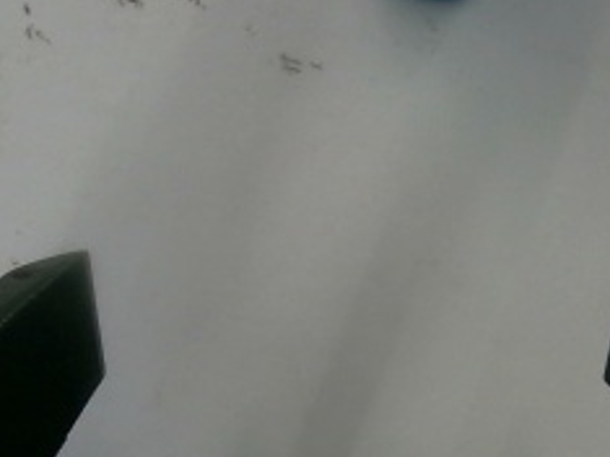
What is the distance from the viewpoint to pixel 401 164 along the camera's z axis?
0.206 meters

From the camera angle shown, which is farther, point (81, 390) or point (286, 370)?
point (286, 370)

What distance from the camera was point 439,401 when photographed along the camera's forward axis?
194 mm

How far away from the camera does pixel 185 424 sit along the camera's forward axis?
0.192 metres

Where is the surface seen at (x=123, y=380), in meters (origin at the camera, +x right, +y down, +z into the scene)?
(-0.064, 0.054, 0.195)

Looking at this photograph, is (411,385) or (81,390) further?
(411,385)

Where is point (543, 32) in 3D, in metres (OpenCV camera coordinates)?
(0.089, -0.073, 0.213)

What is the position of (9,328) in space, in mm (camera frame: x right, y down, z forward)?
(-37, 12, 69)

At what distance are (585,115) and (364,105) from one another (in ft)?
0.265

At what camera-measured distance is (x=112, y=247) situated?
201 millimetres

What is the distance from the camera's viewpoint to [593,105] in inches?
8.25

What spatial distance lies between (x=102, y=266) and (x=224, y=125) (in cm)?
6.7

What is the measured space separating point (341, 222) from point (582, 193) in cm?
8.8

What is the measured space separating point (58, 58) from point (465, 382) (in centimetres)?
19.0

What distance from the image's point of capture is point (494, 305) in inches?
7.84

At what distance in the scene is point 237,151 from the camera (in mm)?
206

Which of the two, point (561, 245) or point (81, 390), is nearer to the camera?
point (81, 390)

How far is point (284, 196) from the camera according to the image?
204 mm

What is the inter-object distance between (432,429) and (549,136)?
0.114 meters

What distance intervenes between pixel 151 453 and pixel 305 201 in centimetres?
10.4

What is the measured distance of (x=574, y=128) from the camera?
0.208 meters
